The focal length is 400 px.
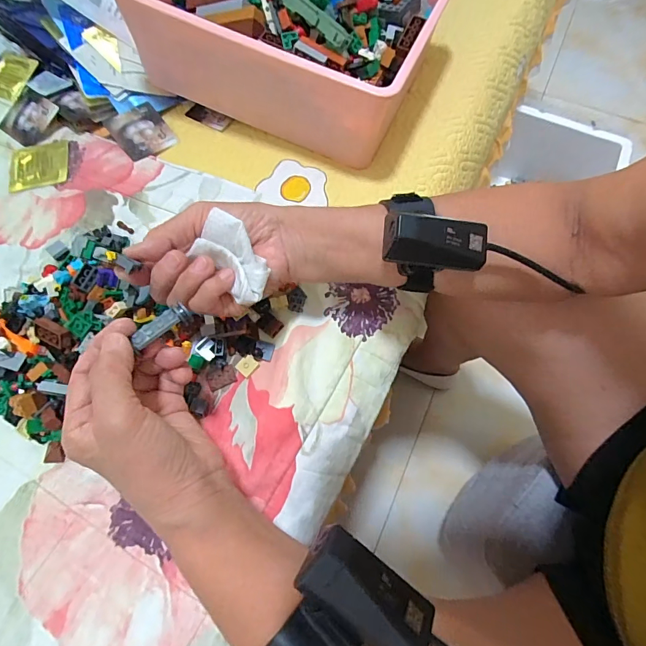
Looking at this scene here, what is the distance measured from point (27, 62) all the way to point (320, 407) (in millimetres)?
577

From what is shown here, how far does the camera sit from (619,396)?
1.196ft

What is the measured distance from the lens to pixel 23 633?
0.910ft

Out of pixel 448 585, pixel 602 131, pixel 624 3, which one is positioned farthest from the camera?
pixel 624 3

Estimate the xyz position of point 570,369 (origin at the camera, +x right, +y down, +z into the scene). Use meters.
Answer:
(0.235, 0.044, 0.375)

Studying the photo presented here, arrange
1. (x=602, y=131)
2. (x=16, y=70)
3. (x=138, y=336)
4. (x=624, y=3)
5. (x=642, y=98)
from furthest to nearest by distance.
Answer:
(x=624, y=3), (x=642, y=98), (x=602, y=131), (x=16, y=70), (x=138, y=336)

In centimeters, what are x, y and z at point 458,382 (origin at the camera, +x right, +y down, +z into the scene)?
(25.9, 11.3, 76.2)

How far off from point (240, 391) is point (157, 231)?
5.70 inches

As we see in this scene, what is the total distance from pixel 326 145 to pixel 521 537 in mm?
502

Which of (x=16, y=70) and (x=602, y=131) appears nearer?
(x=16, y=70)

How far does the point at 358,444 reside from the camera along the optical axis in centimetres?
34.3

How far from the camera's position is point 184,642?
272mm

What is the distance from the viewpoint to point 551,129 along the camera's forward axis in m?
0.831

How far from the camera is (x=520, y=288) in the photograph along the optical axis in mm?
307

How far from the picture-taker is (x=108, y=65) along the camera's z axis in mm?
453

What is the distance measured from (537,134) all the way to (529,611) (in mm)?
868

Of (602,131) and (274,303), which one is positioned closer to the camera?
(274,303)

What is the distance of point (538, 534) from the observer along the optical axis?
46.4cm

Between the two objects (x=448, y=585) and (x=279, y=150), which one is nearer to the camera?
(x=279, y=150)

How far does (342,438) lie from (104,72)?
0.483m

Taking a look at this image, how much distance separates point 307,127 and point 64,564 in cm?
44.2

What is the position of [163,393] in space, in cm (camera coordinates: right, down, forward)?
(-11.3, 5.0, 28.3)

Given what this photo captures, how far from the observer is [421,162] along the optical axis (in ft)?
1.446
